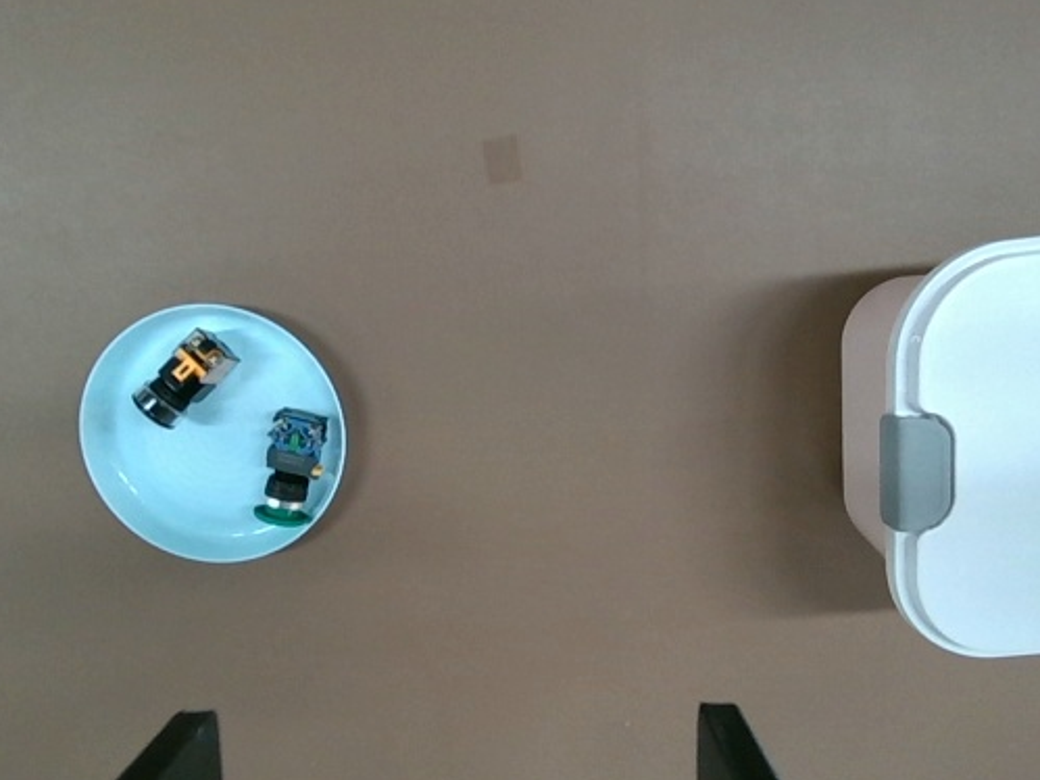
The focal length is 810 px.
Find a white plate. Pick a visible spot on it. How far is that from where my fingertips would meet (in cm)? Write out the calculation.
Where the fingertips would meet: pixel (464, 723), depth ≈ 16.4 cm
White plate: pixel (182, 486), depth ≈ 58.5 cm
Ahead = object depth - fingertip depth = 58.5 - 16.4 = 42.1 cm
Right of the fingertips ≈ -23.1 cm
Down from the fingertips ≈ -1.2 cm
Total distance = √(ahead² + right² + down²) = √(42.1² + (-23.1)² + (-1.2)²) = 48.0 cm
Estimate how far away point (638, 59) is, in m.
0.536
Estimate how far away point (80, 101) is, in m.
0.535
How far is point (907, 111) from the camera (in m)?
0.545
